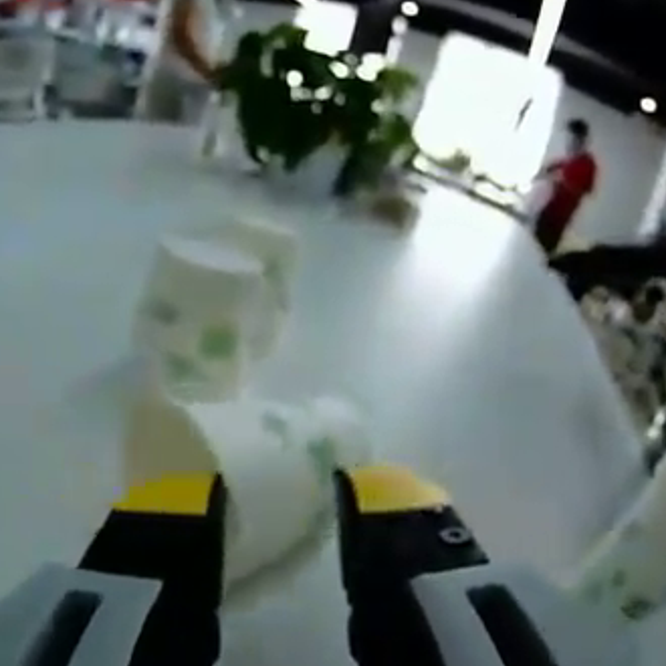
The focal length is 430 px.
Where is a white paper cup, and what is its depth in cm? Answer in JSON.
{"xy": [200, 311], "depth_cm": 19.1}
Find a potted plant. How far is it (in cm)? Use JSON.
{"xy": [303, 103], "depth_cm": 64.7}
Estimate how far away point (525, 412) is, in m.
0.299
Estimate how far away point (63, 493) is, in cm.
14.8
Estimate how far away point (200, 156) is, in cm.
84.8
